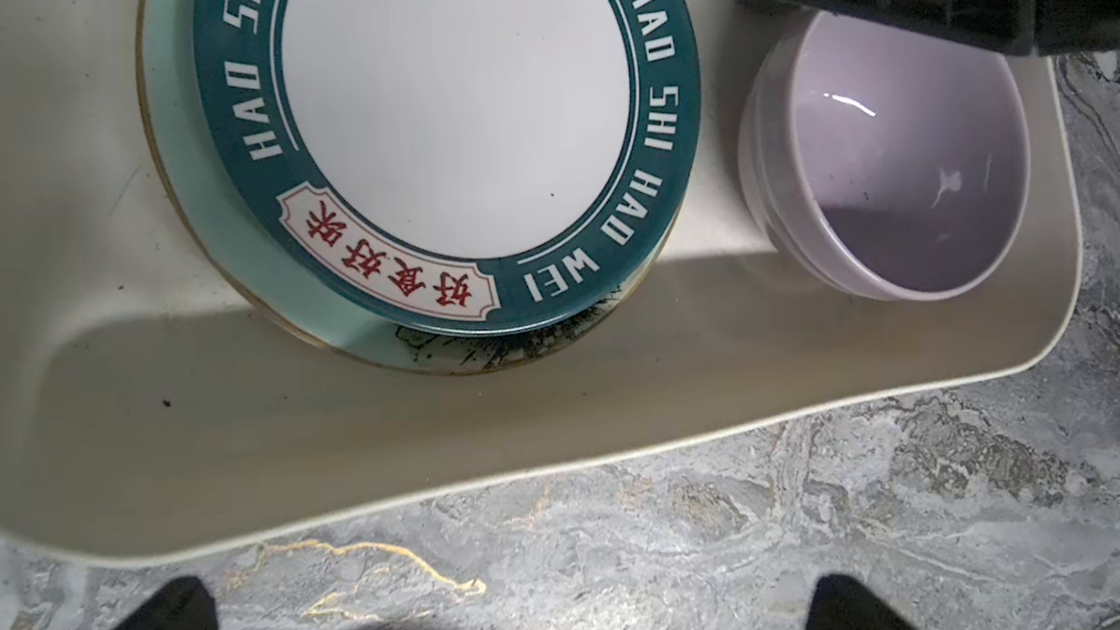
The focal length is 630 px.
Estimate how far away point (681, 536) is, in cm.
25.7
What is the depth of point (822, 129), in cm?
28.3
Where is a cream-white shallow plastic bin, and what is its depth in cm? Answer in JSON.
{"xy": [122, 417], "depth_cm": 19.7}
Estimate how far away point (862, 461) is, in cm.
28.8
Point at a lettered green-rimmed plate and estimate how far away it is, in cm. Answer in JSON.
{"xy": [447, 66], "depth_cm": 23.4}
